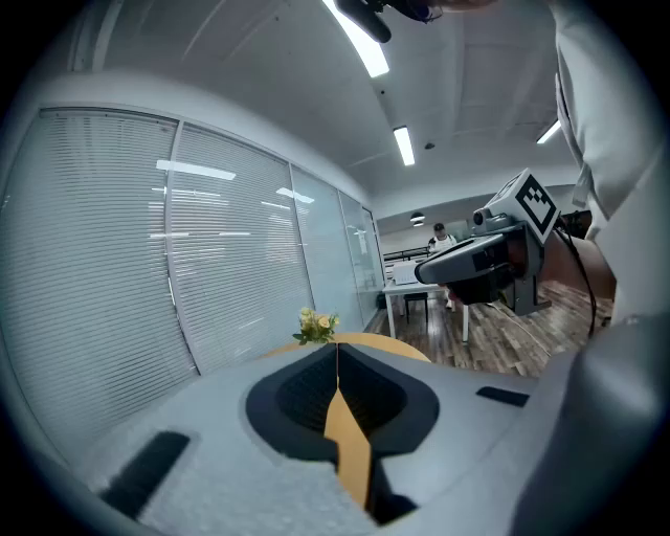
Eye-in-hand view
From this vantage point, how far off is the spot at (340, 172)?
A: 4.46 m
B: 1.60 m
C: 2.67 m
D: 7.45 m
C
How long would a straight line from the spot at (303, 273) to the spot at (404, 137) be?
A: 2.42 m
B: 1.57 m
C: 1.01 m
A
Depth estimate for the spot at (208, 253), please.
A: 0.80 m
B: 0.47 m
A
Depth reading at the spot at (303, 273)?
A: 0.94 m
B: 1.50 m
B
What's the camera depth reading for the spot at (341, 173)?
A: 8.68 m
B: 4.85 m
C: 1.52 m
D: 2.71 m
D
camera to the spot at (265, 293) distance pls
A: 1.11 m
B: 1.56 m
A
